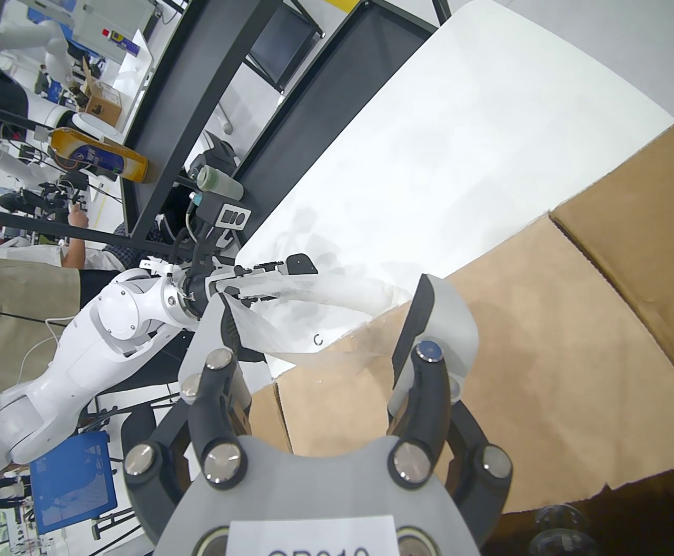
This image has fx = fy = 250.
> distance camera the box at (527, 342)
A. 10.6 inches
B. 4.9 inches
B. 4.9 inches
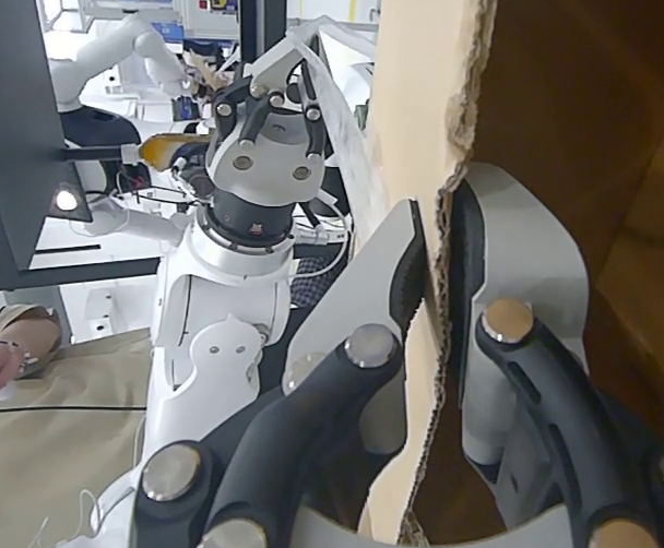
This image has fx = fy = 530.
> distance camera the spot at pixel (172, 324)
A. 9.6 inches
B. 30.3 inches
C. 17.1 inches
C. 17.1 inches
